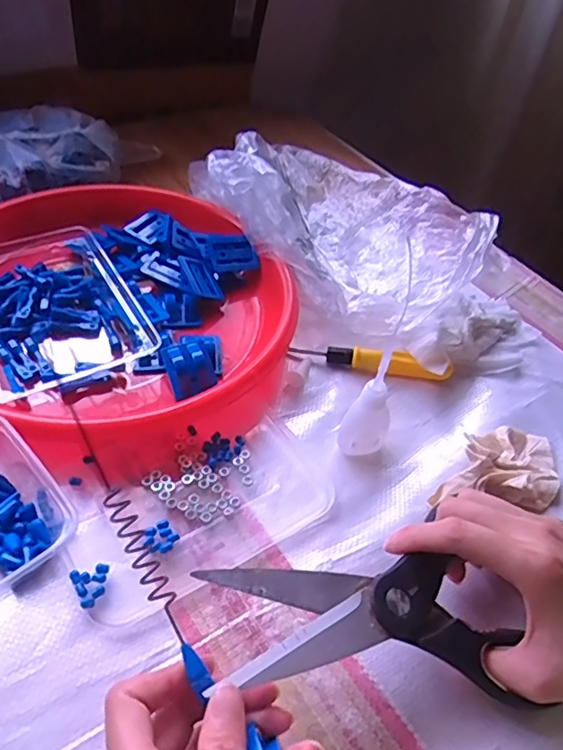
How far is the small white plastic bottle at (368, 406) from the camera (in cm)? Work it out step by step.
Edge pixels: (390, 347), (353, 457)
Real span ≈ 7.8 cm
Apparent span = √((390 - 353)² + (457 - 347)²) = 116 px
Focal length ≈ 580 px
Distance = focal length · real span / apparent span = 580 · 7.8 / 116 = 39.0 cm
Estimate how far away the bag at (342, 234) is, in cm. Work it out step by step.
Edge pixels: (188, 171), (466, 285)
Real span ≈ 27.3 cm
Apparent span = √((466 - 188)² + (285 - 171)²) = 300 px
Distance = focal length · real span / apparent span = 580 · 27.3 / 300 = 52.8 cm
